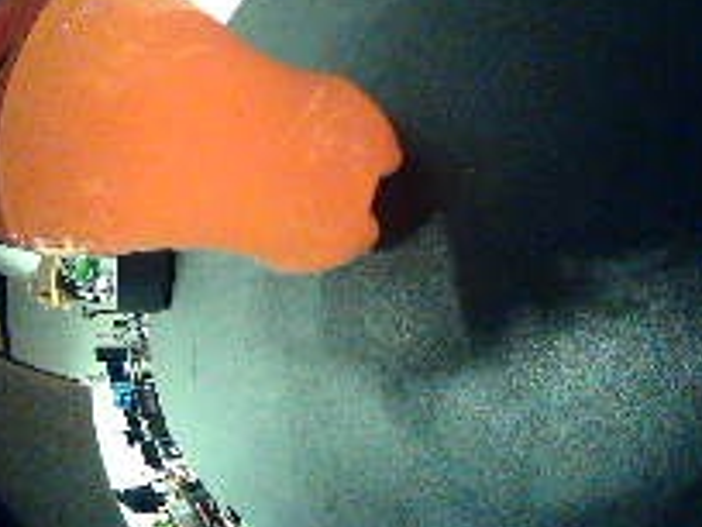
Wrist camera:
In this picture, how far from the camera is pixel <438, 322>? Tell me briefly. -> 0.086 m.
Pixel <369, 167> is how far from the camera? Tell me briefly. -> Its depth is about 0.089 m.
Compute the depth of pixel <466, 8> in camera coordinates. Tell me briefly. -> Somewhere near 0.068 m.
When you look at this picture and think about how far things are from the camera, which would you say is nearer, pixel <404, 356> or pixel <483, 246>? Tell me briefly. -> pixel <483, 246>
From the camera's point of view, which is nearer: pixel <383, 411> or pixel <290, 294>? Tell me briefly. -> That's pixel <383, 411>.
